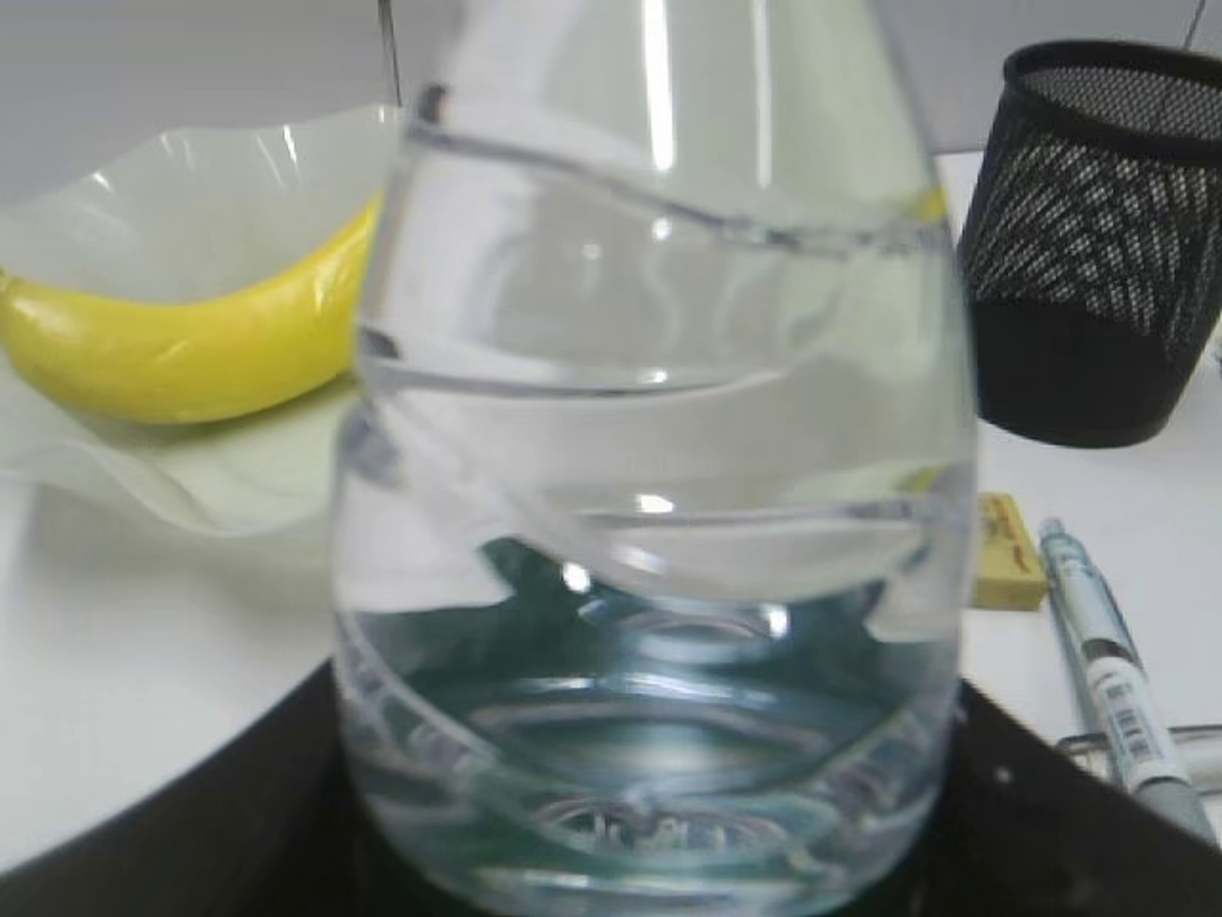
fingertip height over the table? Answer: 0.081 m
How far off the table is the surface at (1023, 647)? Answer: 0.000 m
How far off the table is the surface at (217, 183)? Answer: 0.040 m
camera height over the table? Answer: 0.183 m
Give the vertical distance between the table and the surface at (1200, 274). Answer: 0.059 m
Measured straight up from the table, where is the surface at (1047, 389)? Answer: 0.016 m
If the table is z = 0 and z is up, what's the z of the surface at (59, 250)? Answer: 0.038 m
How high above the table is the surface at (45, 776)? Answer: 0.000 m
